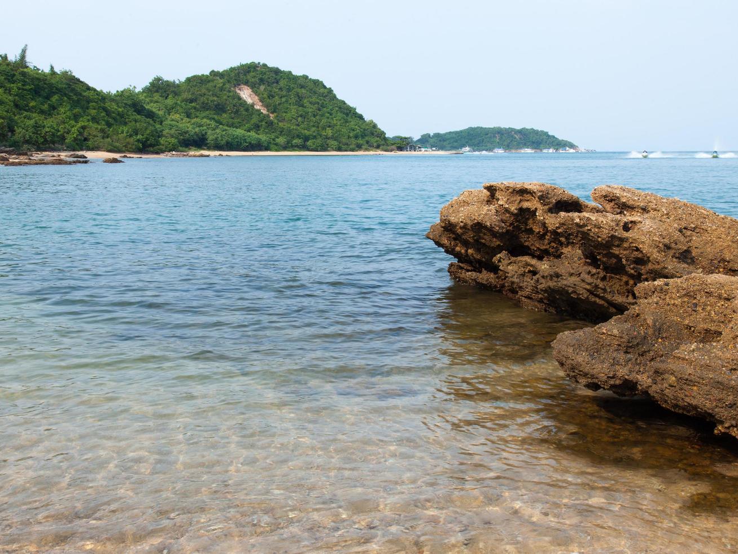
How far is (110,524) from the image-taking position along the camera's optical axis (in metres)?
4.50

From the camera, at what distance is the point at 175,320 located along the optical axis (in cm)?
1062

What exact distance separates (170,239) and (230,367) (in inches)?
555

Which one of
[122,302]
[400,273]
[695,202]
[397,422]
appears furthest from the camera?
[695,202]

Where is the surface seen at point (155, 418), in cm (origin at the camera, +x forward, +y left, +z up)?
(643, 232, -154)

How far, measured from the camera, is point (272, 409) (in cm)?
678

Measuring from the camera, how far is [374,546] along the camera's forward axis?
4.23 m

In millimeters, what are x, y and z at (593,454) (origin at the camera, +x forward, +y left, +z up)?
(5770, -2224, -1757)

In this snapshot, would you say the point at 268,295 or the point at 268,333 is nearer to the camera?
the point at 268,333

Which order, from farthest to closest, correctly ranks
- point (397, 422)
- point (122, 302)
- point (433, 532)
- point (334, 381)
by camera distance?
point (122, 302), point (334, 381), point (397, 422), point (433, 532)

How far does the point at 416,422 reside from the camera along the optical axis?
647cm

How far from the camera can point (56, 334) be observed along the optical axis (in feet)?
31.3

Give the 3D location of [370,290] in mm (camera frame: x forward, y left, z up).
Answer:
(13399, -41, -316)

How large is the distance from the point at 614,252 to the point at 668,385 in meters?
3.17

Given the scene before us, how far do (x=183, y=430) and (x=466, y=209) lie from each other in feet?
26.2

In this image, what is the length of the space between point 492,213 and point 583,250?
248 centimetres

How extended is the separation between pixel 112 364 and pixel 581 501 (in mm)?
6330

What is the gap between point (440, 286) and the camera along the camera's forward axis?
13881 millimetres

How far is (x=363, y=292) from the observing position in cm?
1322

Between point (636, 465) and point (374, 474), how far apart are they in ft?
8.21

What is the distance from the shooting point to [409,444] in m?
5.92

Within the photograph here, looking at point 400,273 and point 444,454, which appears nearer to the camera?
point 444,454

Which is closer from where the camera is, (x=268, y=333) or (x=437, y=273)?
(x=268, y=333)
